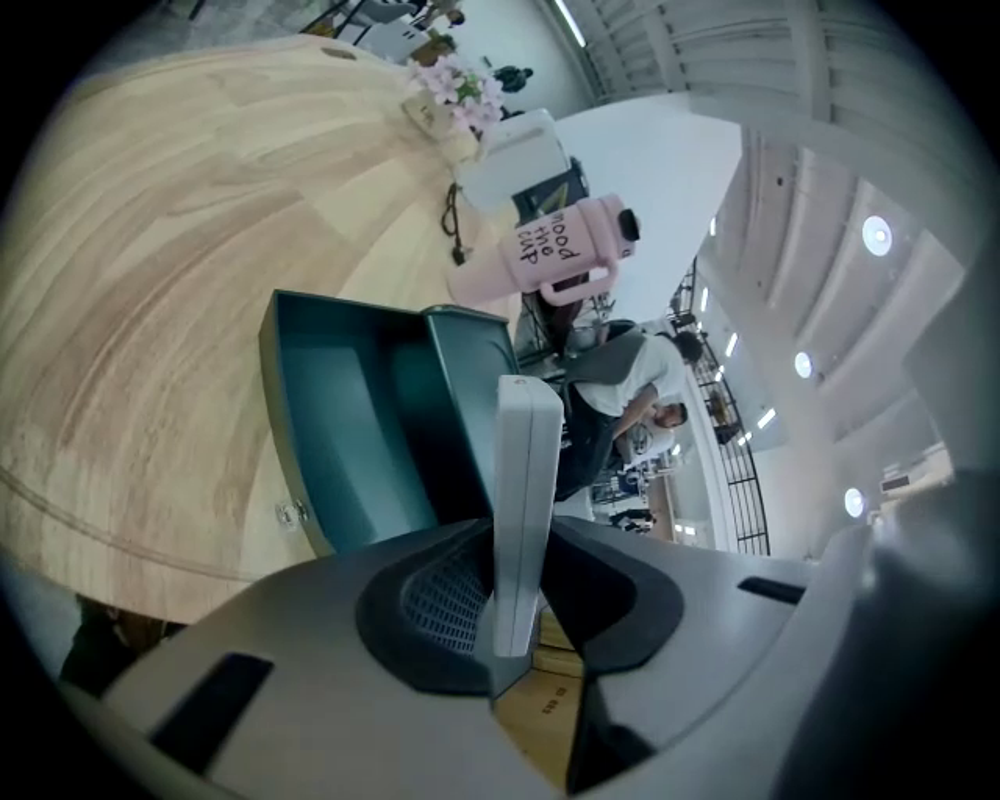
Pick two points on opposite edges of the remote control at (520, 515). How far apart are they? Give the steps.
Physical size ~ 2.0 cm
Edges: (493, 515), (550, 517)
Size in the image = sqrt((550 - 493)**2 + (517 - 515)**2) = 57 px
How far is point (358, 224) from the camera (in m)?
0.201
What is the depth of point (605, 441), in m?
1.041
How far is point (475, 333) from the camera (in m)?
0.247
